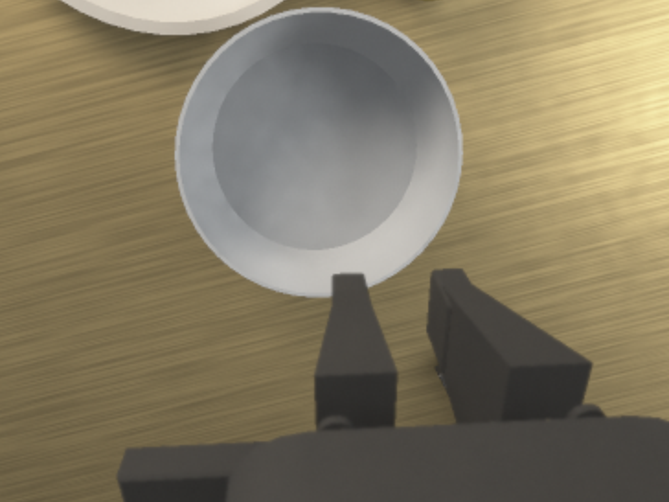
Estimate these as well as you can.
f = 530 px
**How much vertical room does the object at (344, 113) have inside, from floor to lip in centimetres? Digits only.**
3.4

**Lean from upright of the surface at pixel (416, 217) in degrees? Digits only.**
16

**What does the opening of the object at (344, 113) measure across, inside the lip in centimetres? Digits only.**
11.1

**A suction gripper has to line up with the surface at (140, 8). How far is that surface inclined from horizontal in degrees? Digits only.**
33

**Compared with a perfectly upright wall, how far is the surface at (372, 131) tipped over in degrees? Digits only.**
90

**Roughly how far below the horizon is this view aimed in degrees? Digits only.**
71

